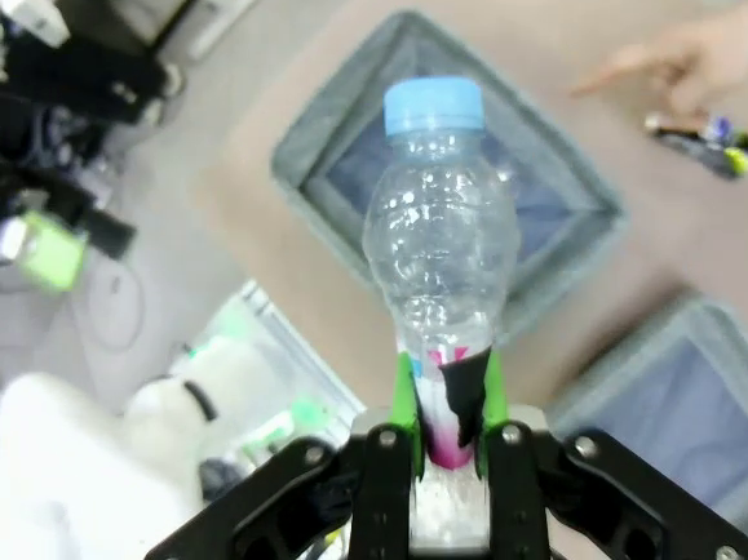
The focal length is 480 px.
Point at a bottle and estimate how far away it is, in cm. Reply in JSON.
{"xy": [441, 240], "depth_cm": 13.0}
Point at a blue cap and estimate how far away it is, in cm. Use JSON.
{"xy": [434, 102], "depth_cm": 13.3}
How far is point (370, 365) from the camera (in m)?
0.51
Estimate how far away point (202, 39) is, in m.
1.52
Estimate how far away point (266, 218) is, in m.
0.53
